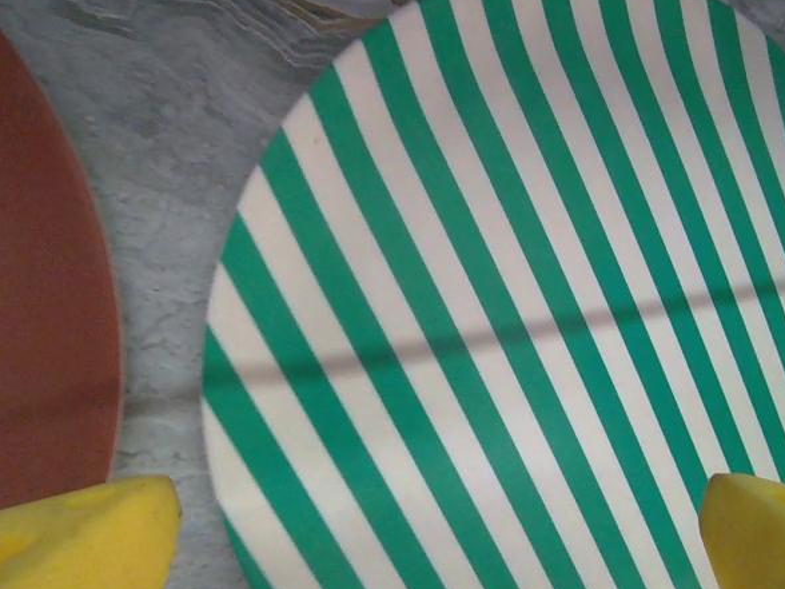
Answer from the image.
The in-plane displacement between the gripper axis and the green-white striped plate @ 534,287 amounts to 0.029 m to the right and 0.007 m up.
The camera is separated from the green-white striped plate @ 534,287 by 0.162 m.
